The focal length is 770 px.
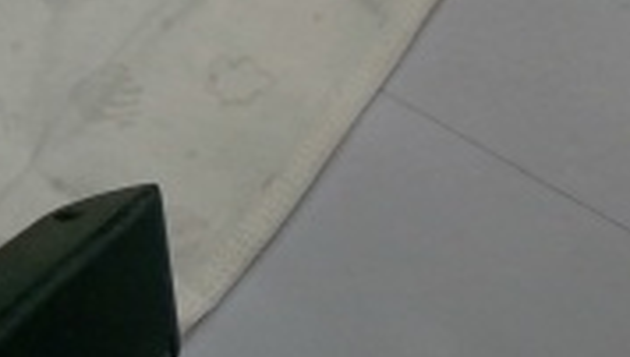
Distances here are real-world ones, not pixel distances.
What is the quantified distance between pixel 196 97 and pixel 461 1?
0.230ft

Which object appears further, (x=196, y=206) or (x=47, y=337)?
(x=196, y=206)

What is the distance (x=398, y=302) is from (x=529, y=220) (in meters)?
0.035

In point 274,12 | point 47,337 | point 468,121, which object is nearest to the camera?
point 47,337

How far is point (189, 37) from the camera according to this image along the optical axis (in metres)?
0.204

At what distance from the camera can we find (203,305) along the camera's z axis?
17.7cm

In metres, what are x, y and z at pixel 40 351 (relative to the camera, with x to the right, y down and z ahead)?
(-0.023, 0.015, 0.073)

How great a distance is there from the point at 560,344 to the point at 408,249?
40mm

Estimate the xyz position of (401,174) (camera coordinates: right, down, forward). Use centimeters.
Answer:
(2.1, -0.1, 18.0)

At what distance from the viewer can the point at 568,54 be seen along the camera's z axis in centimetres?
18.3

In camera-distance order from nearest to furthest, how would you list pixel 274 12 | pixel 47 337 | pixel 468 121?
pixel 47 337 → pixel 468 121 → pixel 274 12

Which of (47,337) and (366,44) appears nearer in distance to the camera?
(47,337)

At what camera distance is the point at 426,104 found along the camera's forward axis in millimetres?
186

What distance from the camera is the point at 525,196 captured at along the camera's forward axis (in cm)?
17.2

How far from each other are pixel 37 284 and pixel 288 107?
0.121 m

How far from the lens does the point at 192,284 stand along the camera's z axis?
0.586 ft

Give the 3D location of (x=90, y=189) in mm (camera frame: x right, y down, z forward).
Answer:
(-50, 2, 192)

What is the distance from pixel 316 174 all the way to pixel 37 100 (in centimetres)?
7.2

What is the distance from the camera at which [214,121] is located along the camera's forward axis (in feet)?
0.634

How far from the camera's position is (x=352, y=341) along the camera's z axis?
0.169 meters

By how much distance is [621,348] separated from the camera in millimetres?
155

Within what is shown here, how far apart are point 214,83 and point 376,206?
5.2cm

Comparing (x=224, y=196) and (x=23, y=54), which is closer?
(x=224, y=196)
